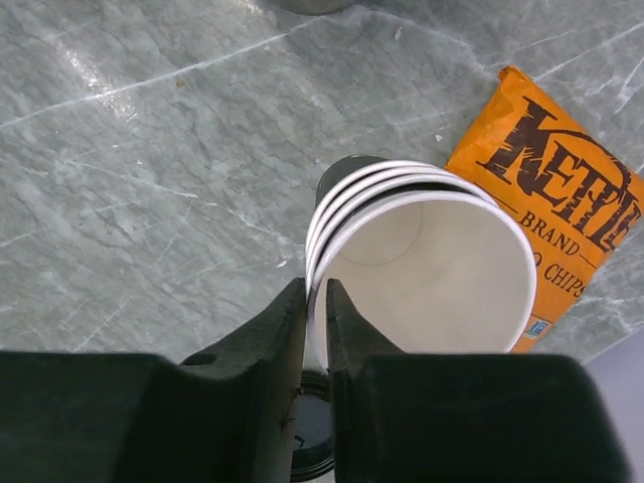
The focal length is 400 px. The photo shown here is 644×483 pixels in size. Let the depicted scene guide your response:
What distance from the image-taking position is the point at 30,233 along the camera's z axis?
0.296 metres

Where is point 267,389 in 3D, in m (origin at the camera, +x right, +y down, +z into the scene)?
(-0.012, 0.028, 0.073)

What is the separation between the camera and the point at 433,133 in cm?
29.0

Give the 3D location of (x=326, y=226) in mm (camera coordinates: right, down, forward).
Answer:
(-1, -5, 152)

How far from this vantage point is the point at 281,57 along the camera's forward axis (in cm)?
26.6

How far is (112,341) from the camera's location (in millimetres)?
333

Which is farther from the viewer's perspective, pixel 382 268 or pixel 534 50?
pixel 534 50

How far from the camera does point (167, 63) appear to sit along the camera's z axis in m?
0.262

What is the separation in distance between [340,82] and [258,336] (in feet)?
0.743

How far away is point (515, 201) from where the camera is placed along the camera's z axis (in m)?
0.272

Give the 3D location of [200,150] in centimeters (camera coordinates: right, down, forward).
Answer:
(-9.3, -6.4, 28.3)

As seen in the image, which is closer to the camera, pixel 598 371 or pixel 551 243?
pixel 551 243

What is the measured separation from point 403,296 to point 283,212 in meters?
0.129

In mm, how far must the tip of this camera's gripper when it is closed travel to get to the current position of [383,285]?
81

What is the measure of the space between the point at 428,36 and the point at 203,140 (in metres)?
0.171

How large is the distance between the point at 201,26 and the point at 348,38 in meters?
0.097

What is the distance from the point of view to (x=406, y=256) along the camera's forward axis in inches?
9.13

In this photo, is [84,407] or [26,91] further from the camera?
[26,91]

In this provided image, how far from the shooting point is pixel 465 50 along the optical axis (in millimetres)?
272

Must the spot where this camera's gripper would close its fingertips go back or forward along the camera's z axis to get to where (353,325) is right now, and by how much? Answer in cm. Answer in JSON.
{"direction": "back", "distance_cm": 5.2}

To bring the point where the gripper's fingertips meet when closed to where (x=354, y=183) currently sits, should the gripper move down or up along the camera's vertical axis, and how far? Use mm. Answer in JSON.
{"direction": "up", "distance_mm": 42}

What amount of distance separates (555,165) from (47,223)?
1.204ft

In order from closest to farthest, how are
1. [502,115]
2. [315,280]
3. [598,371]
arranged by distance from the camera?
[315,280], [502,115], [598,371]

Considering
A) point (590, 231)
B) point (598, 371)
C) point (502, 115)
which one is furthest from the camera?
point (598, 371)

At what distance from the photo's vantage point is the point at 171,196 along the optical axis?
0.293 metres

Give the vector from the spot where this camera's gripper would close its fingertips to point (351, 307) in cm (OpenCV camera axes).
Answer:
(1.2, 0.1, -3.8)

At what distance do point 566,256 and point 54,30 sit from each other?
379mm
